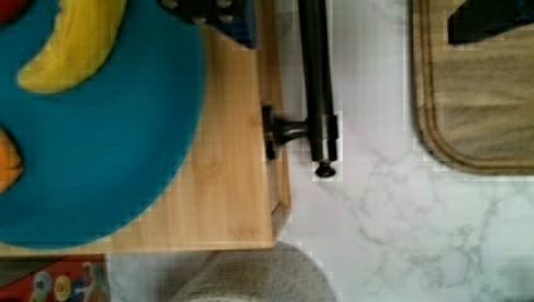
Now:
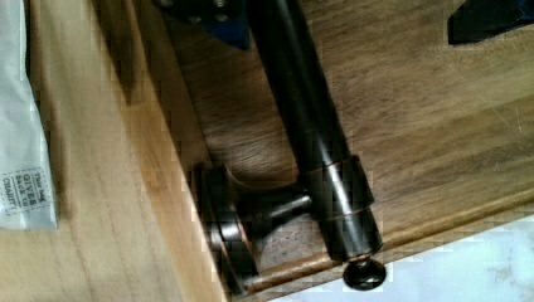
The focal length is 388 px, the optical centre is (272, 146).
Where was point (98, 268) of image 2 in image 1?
[405, 134]
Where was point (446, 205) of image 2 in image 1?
out of view
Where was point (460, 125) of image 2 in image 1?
out of view
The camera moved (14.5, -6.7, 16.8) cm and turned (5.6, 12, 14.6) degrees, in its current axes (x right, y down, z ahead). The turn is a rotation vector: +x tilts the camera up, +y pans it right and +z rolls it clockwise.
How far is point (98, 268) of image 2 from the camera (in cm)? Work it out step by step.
Same point in image 1: (405, 134)
Lens distortion: small
With the camera's turn undone = (405, 134) rotated by (-5.6, -12, -14.6) degrees = (318, 150)
Disparity in x = 318 - 98 = 220 px
Pixels from centre = 318 - 272 = 46 px
Depth = (focal length * move right - pixels from centre * move ahead) / disparity = (388 * 14.5 - 46 * 16.8) / 220 = (5626 - 772.8) / 220 = 4853.2 / 220 = 22.1 cm
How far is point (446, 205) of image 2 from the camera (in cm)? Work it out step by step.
Same point in image 1: out of view, so can't triangulate
Depth by eye: about 21.8 cm
